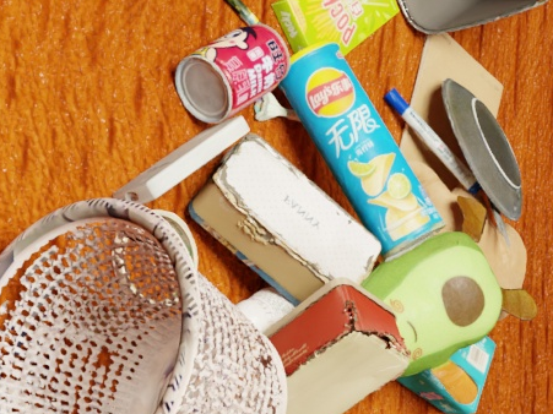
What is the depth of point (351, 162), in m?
1.037
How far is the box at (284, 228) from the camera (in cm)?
102.3
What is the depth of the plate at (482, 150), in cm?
126.3
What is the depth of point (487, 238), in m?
1.200
